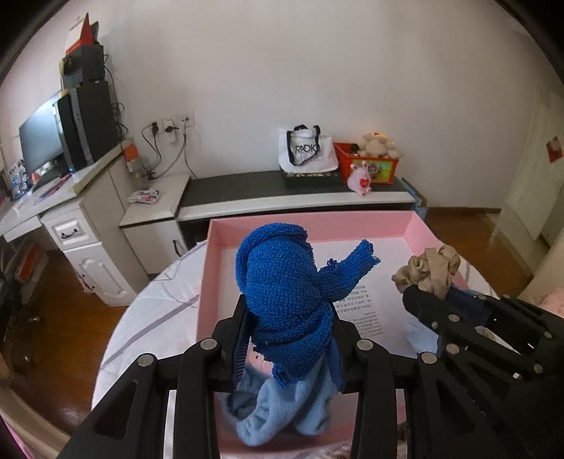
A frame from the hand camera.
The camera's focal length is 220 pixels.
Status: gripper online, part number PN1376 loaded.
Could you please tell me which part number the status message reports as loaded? The part number reported as loaded is PN1376.
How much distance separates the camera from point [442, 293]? 0.134m
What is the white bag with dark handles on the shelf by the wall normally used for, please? Carrying belongings
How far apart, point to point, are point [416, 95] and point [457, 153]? 0.675m
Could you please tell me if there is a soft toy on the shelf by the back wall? Yes, there is a soft toy on the shelf by the back wall.
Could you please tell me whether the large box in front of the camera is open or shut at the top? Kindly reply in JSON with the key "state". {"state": "open"}
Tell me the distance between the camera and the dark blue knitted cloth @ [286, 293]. 0.096m
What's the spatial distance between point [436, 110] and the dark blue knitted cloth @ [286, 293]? 1.626m
